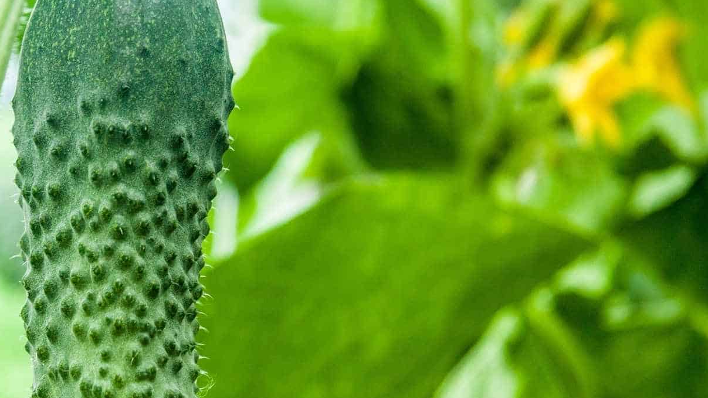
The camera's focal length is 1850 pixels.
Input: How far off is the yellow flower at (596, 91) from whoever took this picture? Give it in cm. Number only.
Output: 53.2
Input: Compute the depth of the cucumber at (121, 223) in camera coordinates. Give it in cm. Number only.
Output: 32.8
